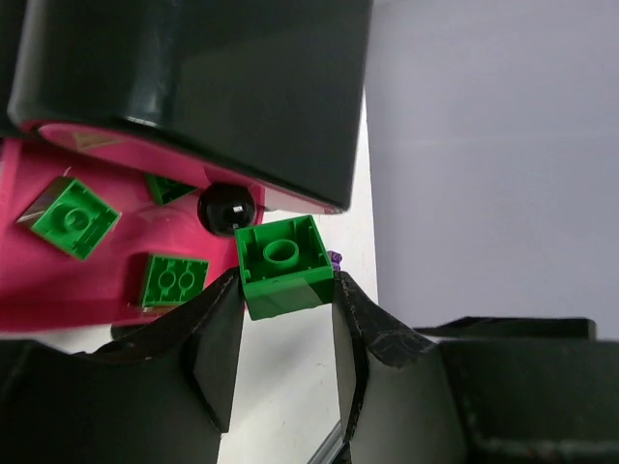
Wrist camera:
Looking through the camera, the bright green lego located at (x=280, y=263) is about 13.7 cm away.
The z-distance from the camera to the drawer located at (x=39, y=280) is 19.8 cm.
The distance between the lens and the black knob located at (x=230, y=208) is 19.3 cm.
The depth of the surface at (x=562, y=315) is 64.9 cm.
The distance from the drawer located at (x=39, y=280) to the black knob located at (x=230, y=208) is 10.9 cm.
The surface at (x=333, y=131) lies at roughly 22.1 cm from the camera.
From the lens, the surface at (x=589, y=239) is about 59.9 cm away.
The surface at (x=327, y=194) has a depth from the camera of 22.1 cm.
